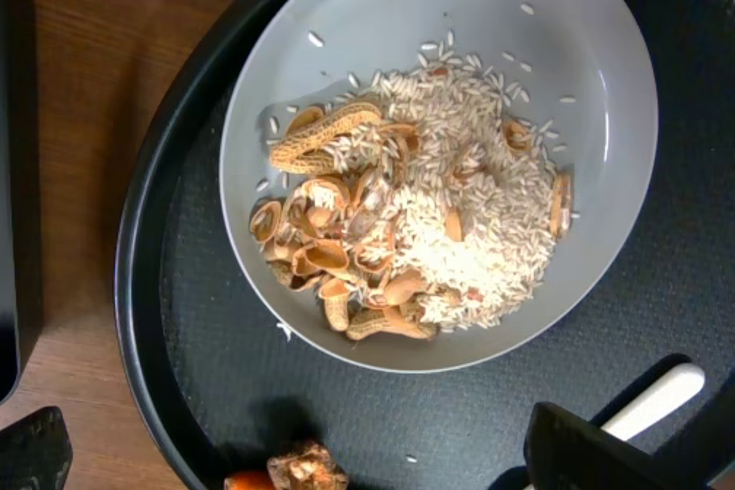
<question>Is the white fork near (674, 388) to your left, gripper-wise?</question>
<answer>No.</answer>
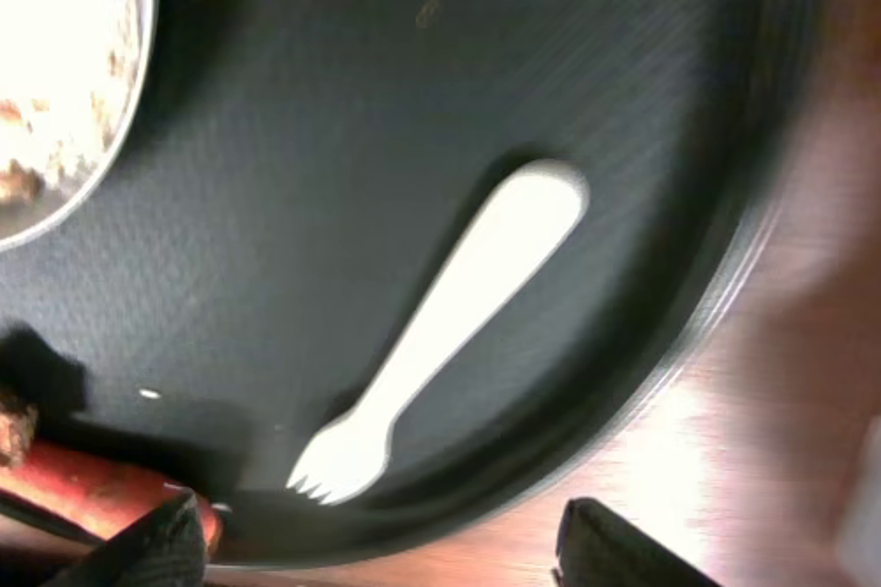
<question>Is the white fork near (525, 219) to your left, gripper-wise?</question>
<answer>No.</answer>
